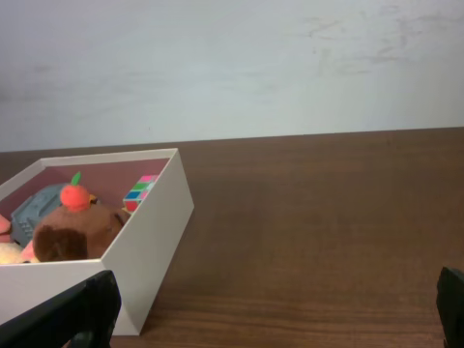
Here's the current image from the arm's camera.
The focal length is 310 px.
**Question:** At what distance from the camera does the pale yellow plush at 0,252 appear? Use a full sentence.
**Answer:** The z-distance from the camera to the pale yellow plush at 0,252 is 11.8 inches.

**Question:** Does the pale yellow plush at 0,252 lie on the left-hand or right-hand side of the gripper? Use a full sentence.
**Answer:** In the photo, the pale yellow plush at 0,252 is found to the left of the gripper.

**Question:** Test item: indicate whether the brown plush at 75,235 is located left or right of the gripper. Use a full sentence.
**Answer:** The side of the gripper that the brown plush at 75,235 is on is the left.

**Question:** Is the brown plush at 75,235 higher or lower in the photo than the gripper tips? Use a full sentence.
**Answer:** In the photo, the brown plush at 75,235 appears higher than the gripper tips.

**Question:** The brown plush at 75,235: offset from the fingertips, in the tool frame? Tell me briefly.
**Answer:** Go 6.4 inches left, 3.4 inches down and 5.6 inches forward.

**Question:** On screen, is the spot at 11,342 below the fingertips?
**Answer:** Yes.

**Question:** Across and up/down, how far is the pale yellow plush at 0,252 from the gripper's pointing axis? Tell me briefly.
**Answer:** Shift 10.3 inches left and 4.9 inches down.

